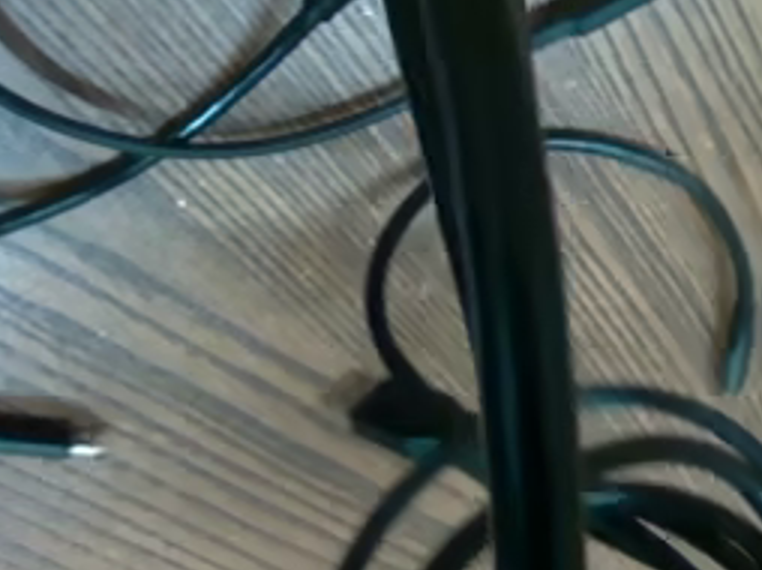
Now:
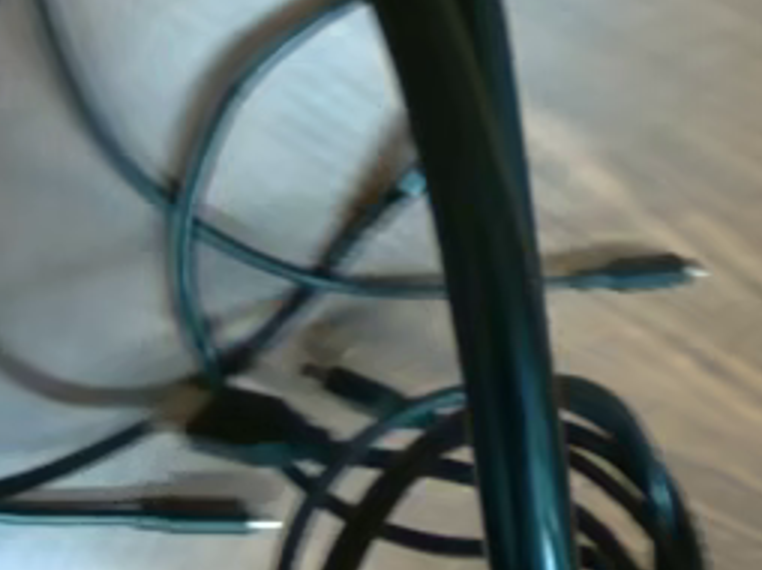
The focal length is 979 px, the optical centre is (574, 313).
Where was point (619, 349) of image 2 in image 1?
[645, 90]
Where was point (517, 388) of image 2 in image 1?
on the gripper
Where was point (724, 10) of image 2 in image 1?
out of view
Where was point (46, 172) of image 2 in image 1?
out of view
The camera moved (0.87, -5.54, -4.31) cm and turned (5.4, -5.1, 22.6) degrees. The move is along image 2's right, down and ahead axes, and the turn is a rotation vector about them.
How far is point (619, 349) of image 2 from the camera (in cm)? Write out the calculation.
Same point in image 1: (645, 90)
Lens distortion: small
With the camera's turn undone = (645, 90) rotated by (-5.4, 5.1, -22.6) degrees = (656, 155)
Shift in y = 155 - 349 = -194 px
Pixels from centre = 155 - 313 = -158 px
Depth = (focal length × move down - pixels from centre × move ahead) / shift = (979 × (-5.54) - (-158) × (-4.31)) / (-194) = (-5423.66 - 680.98) / (-194) = -6104.64 / (-194) = 31.5 cm
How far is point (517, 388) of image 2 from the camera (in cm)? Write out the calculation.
Same point in image 1: it moves with the camera, so can't triangulate
Depth ≈ 6.3 cm
